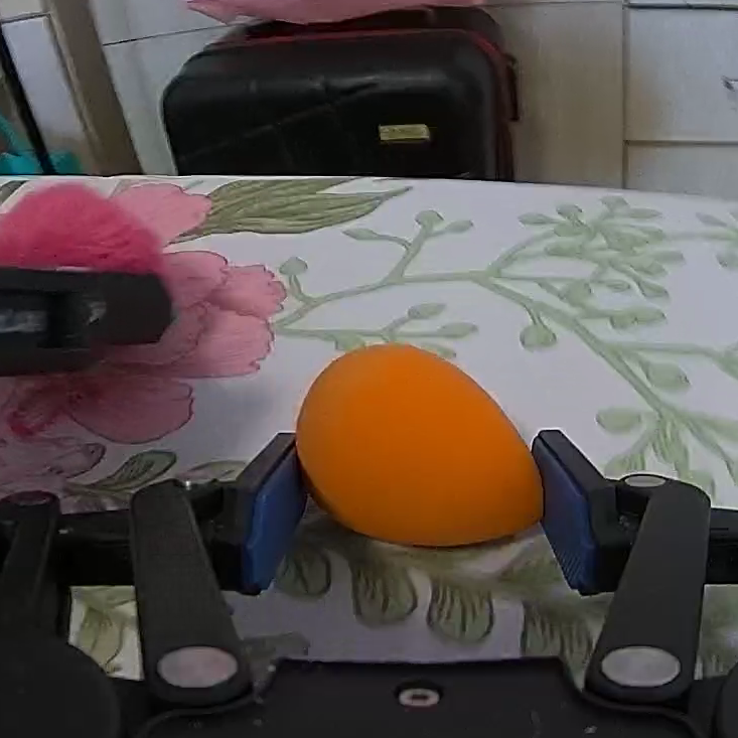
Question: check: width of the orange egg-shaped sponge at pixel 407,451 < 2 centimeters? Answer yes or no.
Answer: No.

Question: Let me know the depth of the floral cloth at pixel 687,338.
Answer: 19.8 centimeters.

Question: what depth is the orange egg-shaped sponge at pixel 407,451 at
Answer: 13.2 centimeters.

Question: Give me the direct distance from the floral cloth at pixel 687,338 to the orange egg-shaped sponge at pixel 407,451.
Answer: 10.2 centimeters.

